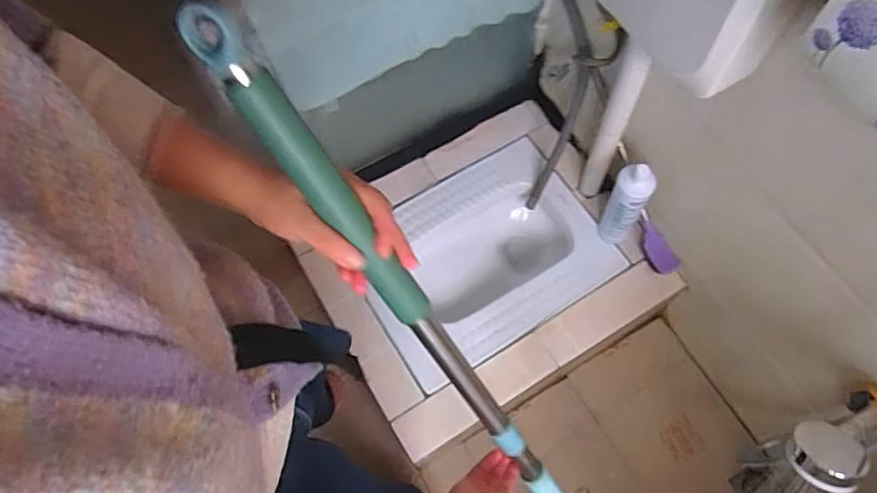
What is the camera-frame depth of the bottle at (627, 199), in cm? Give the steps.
Opposite edges: (644, 163), (609, 243)
Physical span parallel to the image plane ~ 19.1 cm
Span in the image = sqrt((644 - 609)**2 + (243 - 163)**2) = 87 px
Focal length ~ 570 px
Distance = focal length * physical span / span in the image = 570 * 19.1 / 87 = 125.1 cm
